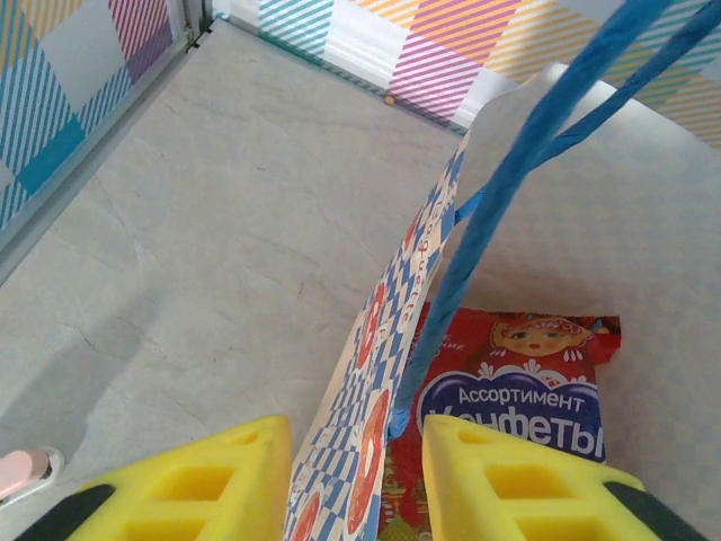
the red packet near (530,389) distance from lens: 280 millimetres
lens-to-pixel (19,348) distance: 344 millimetres
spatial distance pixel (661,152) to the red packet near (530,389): 156 millimetres
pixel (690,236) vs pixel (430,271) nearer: pixel (430,271)
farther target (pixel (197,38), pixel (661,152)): pixel (197,38)
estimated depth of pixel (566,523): 57 millimetres
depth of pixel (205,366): 370 millimetres
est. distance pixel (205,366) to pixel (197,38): 413 millimetres
